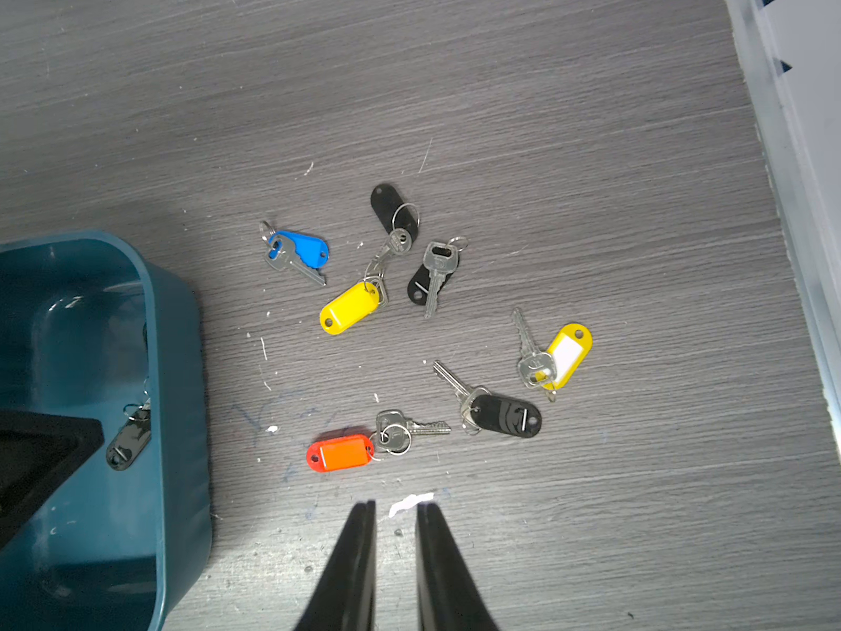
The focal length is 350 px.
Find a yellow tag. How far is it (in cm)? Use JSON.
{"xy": [355, 303], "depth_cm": 26.1}
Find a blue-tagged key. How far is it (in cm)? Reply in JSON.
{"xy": [310, 246], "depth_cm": 27.3}
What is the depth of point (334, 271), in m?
0.274
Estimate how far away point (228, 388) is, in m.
0.273
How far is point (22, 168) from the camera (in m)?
0.317
